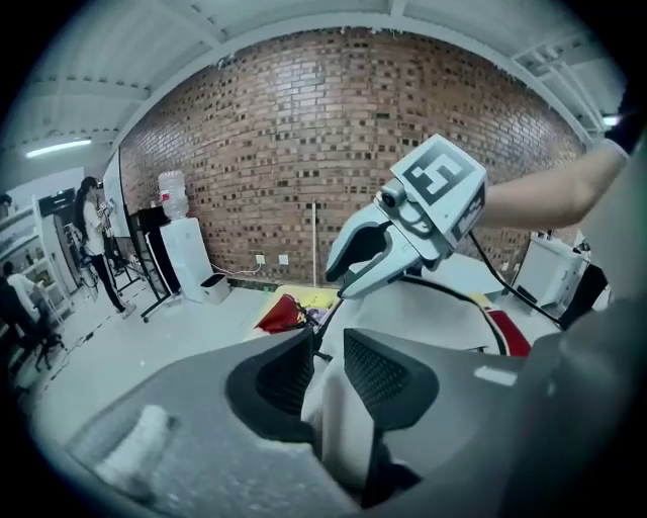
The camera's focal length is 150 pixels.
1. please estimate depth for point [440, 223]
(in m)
approx. 0.104m
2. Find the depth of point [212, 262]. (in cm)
approx. 151.9cm
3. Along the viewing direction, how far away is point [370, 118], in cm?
approx. 82.3cm
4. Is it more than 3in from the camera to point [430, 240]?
yes
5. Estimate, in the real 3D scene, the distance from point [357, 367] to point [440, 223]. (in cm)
approx. 12.6cm
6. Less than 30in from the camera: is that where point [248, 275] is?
no
